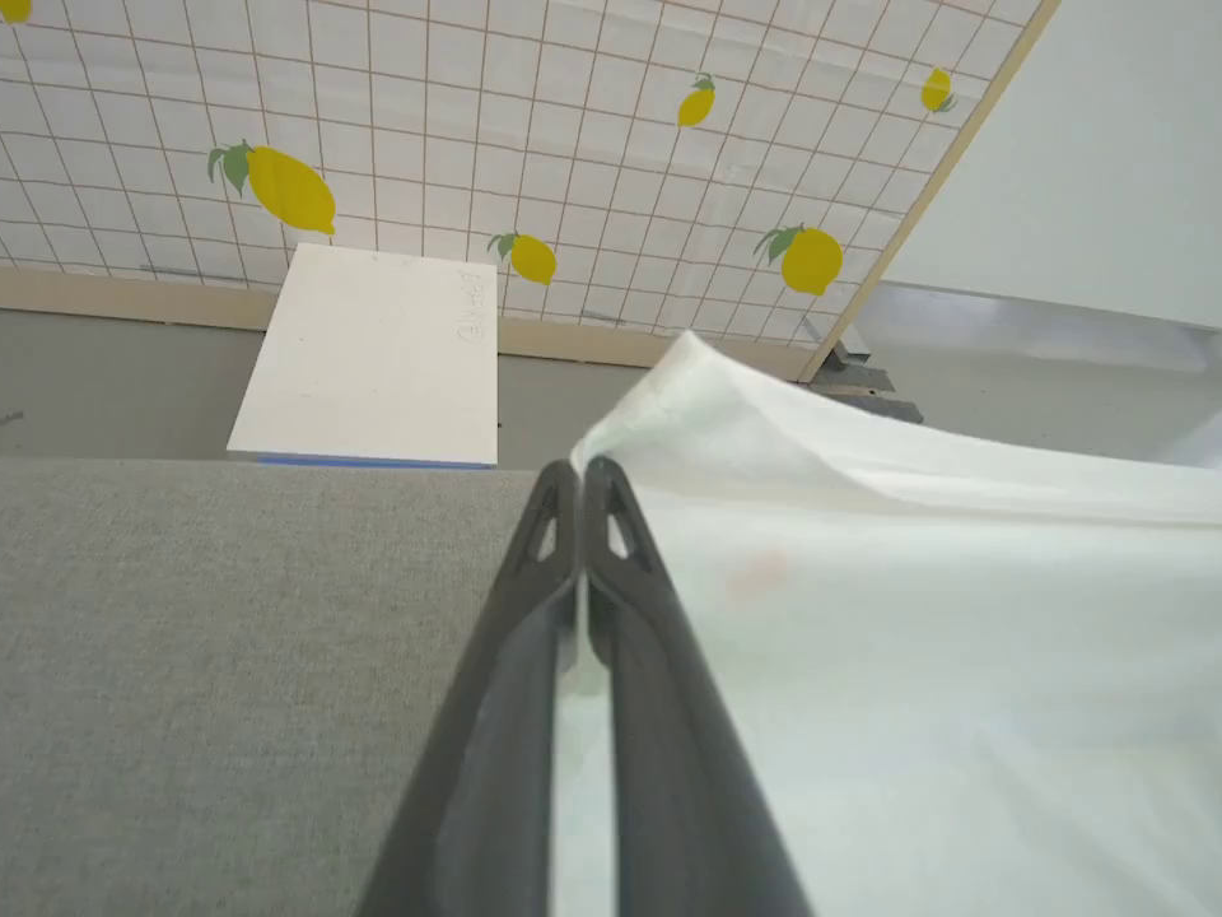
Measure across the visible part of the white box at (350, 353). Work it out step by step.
Physical span ≈ 22.7 cm
Edge pixels: (260, 350), (497, 360)
Span in the image = √((497 - 260)² + (360 - 350)²) = 237 px
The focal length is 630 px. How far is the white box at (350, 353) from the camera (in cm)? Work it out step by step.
Depth = focal length × physical span / span in the image = 630 × 22.7 / 237 = 60.3 cm
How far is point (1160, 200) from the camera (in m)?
0.948
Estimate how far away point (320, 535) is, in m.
0.250
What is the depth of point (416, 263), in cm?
72.0
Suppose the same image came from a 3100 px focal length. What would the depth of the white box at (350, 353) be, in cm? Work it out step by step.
Depth = focal length × physical span / span in the image = 3100 × 22.7 / 237 = 296.9 cm
